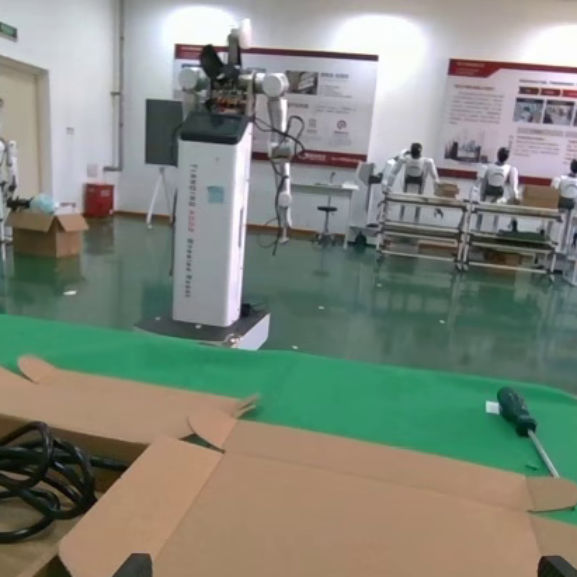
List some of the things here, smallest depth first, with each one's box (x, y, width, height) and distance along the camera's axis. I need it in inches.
- screwdriver: [497, 387, 63, 90], 25.5 in
- white robot: [147, 21, 152, 329], 100.9 in
- brown cardboard box: [7, 212, 81, 46], 200.7 in
- white robot: [473, 147, 48, 85], 239.8 in
- brown cardboard box: [521, 185, 39, 26], 240.0 in
- white robot: [382, 142, 57, 53], 242.5 in
- brown cardboard box: [435, 181, 24, 17], 243.9 in
- metal shelf rack: [378, 192, 91, 76], 252.3 in
- red box: [84, 184, 31, 34], 268.8 in

